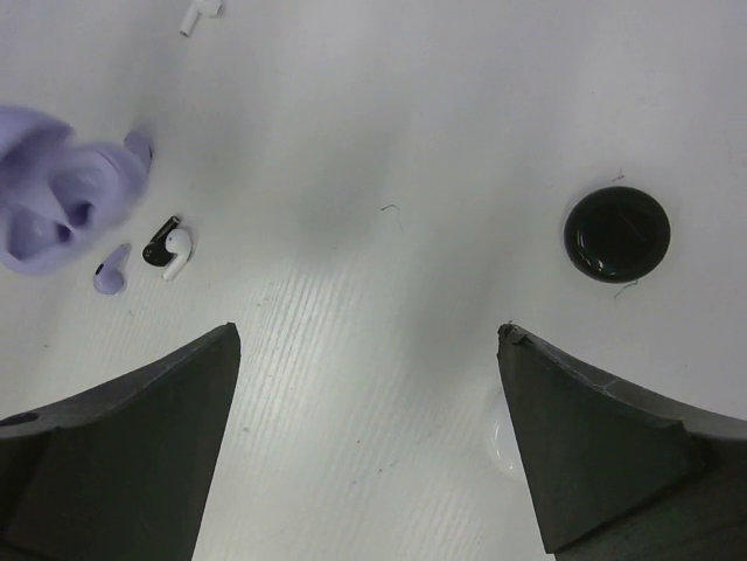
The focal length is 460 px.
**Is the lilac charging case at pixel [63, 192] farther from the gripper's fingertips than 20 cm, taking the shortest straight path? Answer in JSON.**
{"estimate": false}

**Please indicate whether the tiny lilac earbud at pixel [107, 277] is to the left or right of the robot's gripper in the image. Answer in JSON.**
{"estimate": "left"}

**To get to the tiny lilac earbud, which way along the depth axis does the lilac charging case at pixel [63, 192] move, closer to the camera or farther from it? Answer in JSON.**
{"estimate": "farther"}

